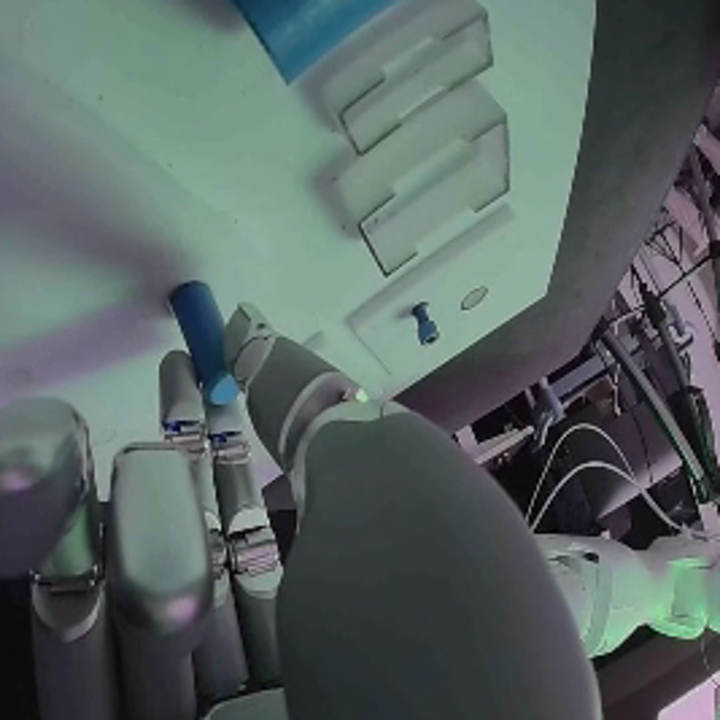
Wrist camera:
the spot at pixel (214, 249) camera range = 5.4 in.
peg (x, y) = (195, 327)
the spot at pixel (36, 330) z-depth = 4.2 in.
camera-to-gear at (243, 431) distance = Not in the image.
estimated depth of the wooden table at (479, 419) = Can't see any wooden table.
